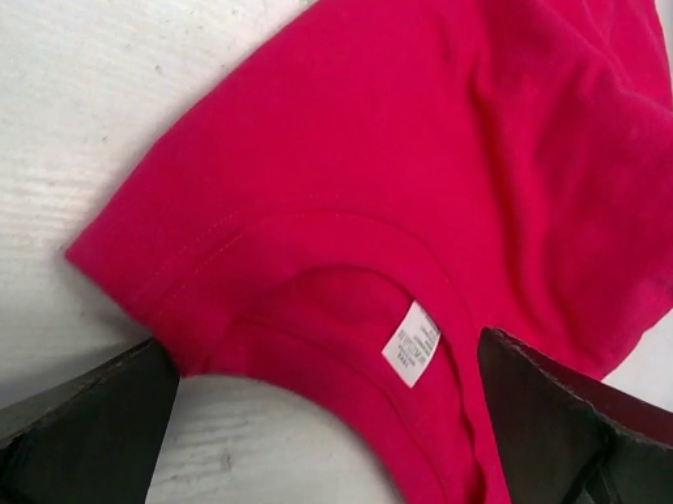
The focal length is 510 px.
how far apart the red shirt at <454, 176> and the point at <535, 482>
Tell me briefly.
approx 14.7 cm
how far apart the point at <60, 86> and the point at <450, 235>
Tell me briefly.
approx 15.4 cm
how far apart the point at <77, 141> and the point at <469, 25>
Tell me briefly.
approx 17.8 cm
how far apart the point at <102, 371> and the point at <37, 406>
Tell me briefly.
approx 2.1 cm
Tell me: the point at <60, 86> or the point at <450, 235>, which is nearer the camera? Tell me briefly.
It's the point at <60, 86>.
Tell me by how much the red shirt at <454, 176> is farther from the camera than the point at <102, 371>. Tell me briefly.
The red shirt at <454, 176> sits 11.0 cm further back.
